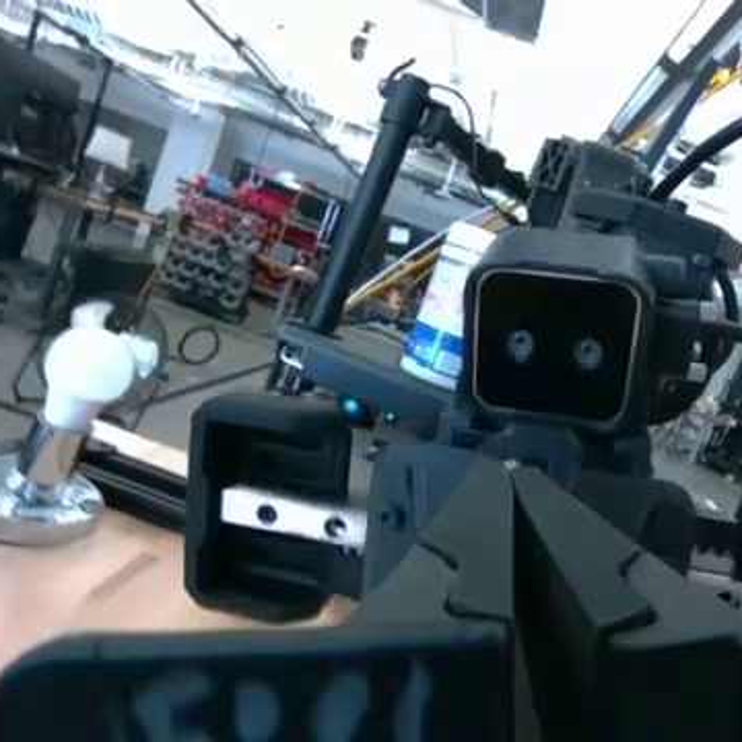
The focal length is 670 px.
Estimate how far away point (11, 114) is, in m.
3.516
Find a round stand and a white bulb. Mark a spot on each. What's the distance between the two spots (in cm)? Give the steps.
Round stand: at (17, 522), depth ≈ 46.4 cm
White bulb: at (89, 359), depth ≈ 47.7 cm
Offset in the image plane ≈ 12.3 cm
Depth offset = 47.7 − 46.4 = 1.3 cm
Total distance = √(offset in the image plane² + depth offset²) = √(12.3² + 1.3²) = 12.4 cm
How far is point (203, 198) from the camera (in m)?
4.799
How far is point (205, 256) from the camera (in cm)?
485.0
